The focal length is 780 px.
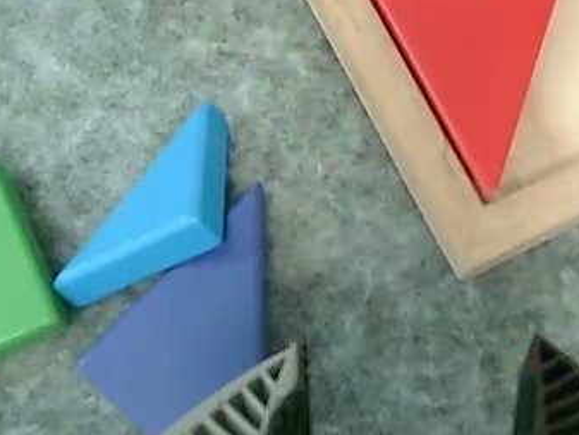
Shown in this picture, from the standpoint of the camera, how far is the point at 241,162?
15.9 centimetres

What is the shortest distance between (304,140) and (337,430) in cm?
5.8

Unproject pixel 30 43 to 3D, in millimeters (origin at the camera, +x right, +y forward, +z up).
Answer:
(-52, 167, 35)

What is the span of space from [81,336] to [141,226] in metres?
0.026

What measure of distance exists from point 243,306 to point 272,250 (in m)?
0.015

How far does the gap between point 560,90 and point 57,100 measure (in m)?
0.103

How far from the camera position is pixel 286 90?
162 mm

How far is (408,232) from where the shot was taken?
156 mm

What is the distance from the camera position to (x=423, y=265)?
0.154 m

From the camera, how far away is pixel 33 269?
14.6 cm

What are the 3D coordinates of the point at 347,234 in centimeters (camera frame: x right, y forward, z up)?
(1.2, 15.6, -0.3)

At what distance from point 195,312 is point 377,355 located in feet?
0.118

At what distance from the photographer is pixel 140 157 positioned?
0.526 feet

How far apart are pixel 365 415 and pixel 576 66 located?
0.086 metres

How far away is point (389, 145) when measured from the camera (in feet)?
0.501

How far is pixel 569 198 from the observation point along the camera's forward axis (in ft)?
0.490

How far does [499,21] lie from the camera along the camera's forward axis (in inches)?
6.04

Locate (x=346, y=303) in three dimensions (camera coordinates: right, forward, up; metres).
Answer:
(0.011, 0.153, -0.017)
